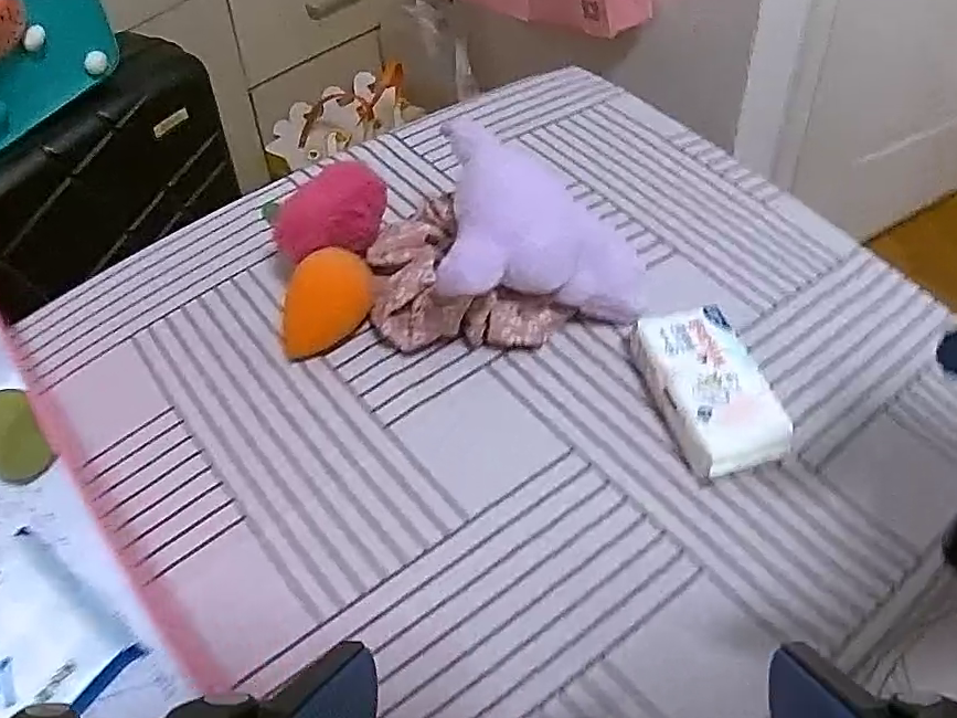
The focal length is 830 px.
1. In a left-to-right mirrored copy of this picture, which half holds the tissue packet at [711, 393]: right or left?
Left.
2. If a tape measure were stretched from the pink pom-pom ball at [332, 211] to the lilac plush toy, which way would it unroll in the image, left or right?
Right.
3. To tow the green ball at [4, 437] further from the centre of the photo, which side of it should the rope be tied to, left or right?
Left.
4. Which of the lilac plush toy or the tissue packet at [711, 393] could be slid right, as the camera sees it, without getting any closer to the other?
The tissue packet.
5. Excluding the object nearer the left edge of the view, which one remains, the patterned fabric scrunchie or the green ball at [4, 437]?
The patterned fabric scrunchie.
